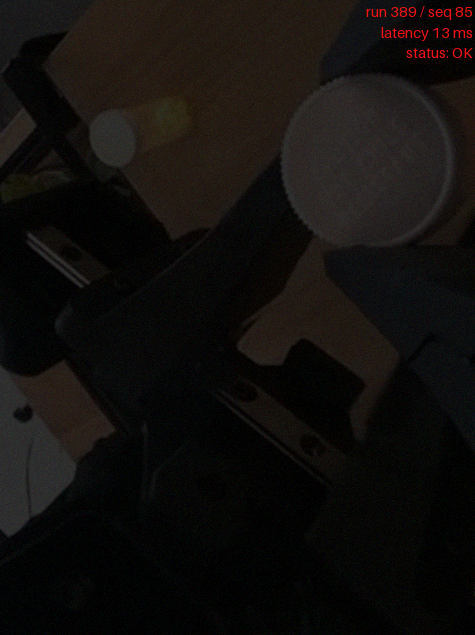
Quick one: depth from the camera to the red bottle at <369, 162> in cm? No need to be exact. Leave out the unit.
9
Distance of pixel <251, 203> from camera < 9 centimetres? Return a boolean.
false
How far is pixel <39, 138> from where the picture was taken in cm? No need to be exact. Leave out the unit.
56
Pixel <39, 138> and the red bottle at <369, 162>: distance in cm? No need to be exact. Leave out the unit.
52
